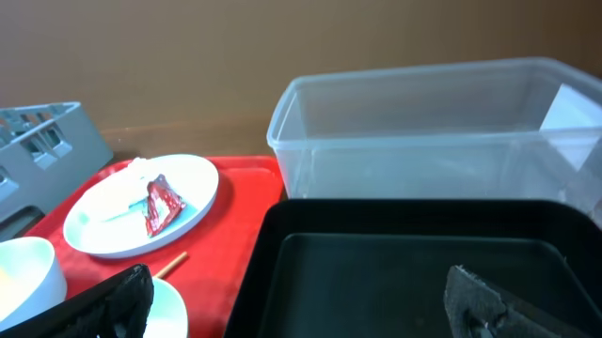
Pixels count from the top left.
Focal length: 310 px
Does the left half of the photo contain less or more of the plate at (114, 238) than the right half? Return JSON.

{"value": "more"}

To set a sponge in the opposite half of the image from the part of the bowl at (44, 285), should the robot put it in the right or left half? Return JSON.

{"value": "right"}

